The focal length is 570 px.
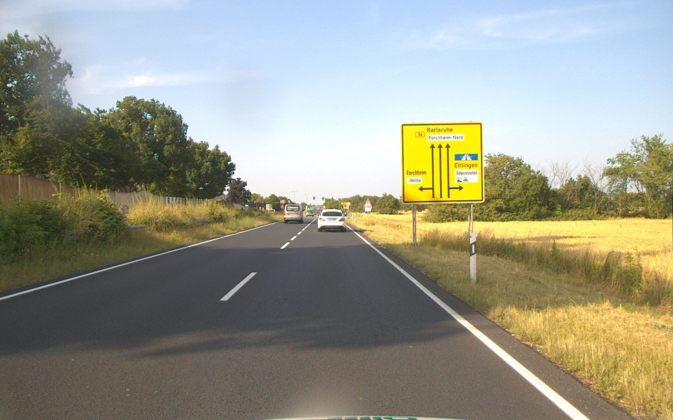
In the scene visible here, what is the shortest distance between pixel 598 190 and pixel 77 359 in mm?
74623

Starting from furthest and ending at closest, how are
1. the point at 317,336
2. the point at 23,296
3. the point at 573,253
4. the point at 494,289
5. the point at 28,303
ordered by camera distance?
the point at 573,253
the point at 494,289
the point at 23,296
the point at 28,303
the point at 317,336

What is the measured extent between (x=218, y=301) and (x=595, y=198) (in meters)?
67.6

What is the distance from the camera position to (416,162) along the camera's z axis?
939 inches

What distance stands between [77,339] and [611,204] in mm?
71146

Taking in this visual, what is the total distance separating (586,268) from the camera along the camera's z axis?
50.7ft

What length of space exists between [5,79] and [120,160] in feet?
54.7

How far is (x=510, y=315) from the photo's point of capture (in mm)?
7843

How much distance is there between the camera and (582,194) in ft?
225

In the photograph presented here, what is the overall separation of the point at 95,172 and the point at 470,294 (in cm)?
5960

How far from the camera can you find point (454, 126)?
78.4 feet

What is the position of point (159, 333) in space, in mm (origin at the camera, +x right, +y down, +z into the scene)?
(-2211, 1473, 6863)

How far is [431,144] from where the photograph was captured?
23.9m

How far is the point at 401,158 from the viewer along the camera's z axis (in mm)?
23849

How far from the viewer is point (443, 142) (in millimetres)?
23881

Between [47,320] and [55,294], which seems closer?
[47,320]

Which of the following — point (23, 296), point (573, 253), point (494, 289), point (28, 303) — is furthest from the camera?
point (573, 253)

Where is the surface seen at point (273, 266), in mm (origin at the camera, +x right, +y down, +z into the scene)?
(-1762, 1484, 14578)

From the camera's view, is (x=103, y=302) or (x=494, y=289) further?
(x=494, y=289)

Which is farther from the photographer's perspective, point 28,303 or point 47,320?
point 28,303

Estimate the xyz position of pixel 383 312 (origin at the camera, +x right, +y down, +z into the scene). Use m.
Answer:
(0.62, 1.50, 8.39)

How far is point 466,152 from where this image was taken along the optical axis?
23913mm

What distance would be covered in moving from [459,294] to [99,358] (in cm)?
641
